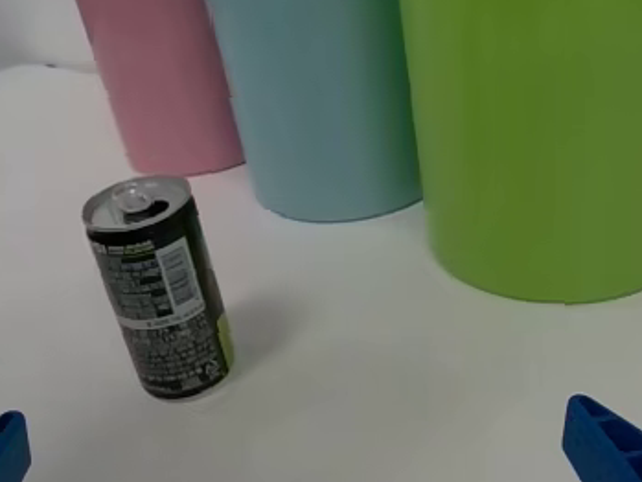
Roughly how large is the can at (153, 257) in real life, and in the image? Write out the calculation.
Physical span ≈ 11.2 cm
Edge pixels: (128, 180), (199, 393)
Span in pixels = √((199 − 128)² + (393 − 180)²) = 225 px
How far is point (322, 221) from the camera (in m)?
0.50
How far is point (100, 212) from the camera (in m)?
0.34
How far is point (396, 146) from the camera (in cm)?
47.3
